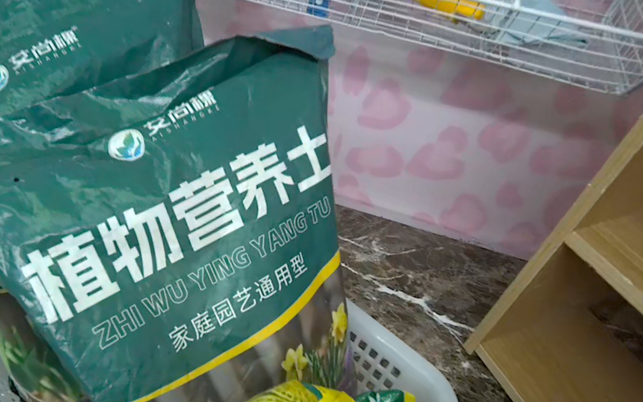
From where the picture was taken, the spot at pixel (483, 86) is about 55.3 cm away.
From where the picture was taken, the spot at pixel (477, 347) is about 46.3 cm away.
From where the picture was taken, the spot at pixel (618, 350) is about 49.4 cm away.
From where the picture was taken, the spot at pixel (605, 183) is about 33.9 cm away.
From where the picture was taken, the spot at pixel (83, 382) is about 16.7 cm away.
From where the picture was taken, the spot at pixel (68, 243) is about 17.6 cm away.
